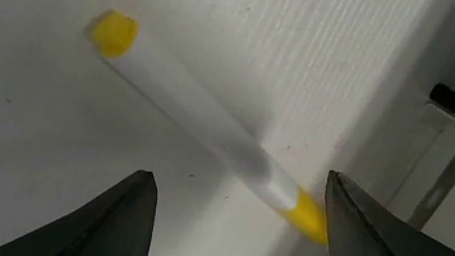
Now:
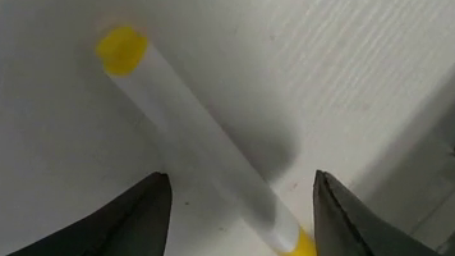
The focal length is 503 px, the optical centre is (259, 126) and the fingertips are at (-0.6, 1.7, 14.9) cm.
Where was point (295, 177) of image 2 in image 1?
[287, 138]
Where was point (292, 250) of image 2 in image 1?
[294, 207]
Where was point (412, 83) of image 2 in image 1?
[381, 38]
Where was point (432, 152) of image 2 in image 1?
[410, 102]
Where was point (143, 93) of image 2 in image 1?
[139, 72]
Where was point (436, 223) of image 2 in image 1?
[424, 168]
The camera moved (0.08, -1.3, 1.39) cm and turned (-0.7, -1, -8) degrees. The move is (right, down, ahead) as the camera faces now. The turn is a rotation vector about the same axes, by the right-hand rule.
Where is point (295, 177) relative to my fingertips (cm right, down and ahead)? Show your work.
Same point in image 1: (287, 138)
Lens distortion: small
Without the rotation = (287, 138) rotated by (0.7, 1, 8) degrees = (294, 136)
Disparity in y = 136 - 177 = -41 px
Pixels from centre = 136 - 126 = 10 px
Depth = (focal length * move down - pixels from centre * move ahead) / disparity = (503 * (-1.3) - 10 * 1.39) / (-41) = (-653.9 - 13.9) / (-41) = -667.8 / (-41) = 16.3 cm
Right of the camera = (x - centre x) * depth / focal length = (295 - 259) * 16.3 / 503 = 1.2 cm
Down from the camera = (y - centre y) * depth / focal length = (177 - 126) * 16.3 / 503 = 1.7 cm
From the fingertips = (right, down, depth) - fingertips = (1.2, 1.7, 16.3) - (-0.6, 1.7, 14.9) = (1.8, 0.0, 1.4) cm
If I closed now, would that point be between the fingertips? maybe
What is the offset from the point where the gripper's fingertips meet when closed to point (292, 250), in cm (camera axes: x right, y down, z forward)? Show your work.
Same point in image 1: (294, 207)
Lens distortion: small
Without the rotation = (294, 207) rotated by (0.7, 1, 8) degrees = (292, 206)
Disparity in y = 206 - 250 = -44 px
Pixels from centre = 206 - 126 = 80 px
Depth = (focal length * move down - pixels from centre * move ahead) / disparity = (503 * (-1.3) - 80 * 1.39) / (-44) = (-653.9 - 111.2) / (-44) = -765.1 / (-44) = 17.4 cm
Right of the camera = (x - centre x) * depth / focal length = (292 - 259) * 17.4 / 503 = 1.1 cm
Down from the camera = (y - centre y) * depth / focal length = (250 - 126) * 17.4 / 503 = 4.3 cm
From the fingertips = (right, down, depth) - fingertips = (1.1, 4.3, 17.4) - (-0.6, 1.7, 14.9) = (1.7, 2.6, 2.5) cm
If I closed now, would that point be between the fingertips? no
